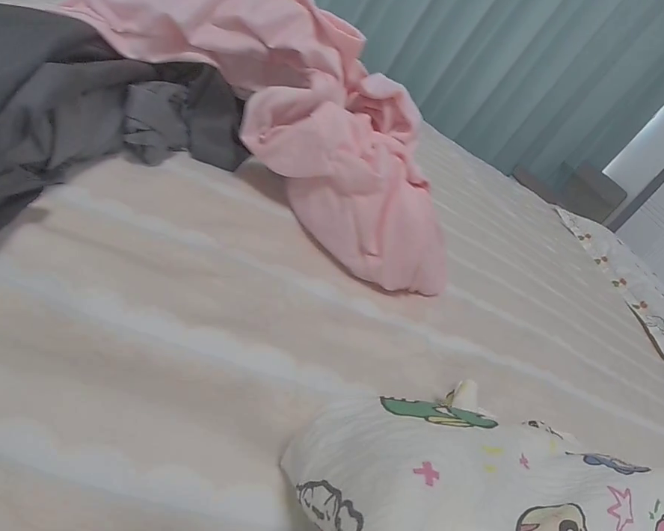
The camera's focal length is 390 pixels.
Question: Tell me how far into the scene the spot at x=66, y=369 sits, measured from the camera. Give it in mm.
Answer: ~137 mm.

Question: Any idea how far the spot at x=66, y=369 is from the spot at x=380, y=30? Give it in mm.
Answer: ~1483 mm.

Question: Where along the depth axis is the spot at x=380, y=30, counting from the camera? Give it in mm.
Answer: ~1308 mm.

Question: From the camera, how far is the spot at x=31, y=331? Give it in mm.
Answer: ~141 mm.

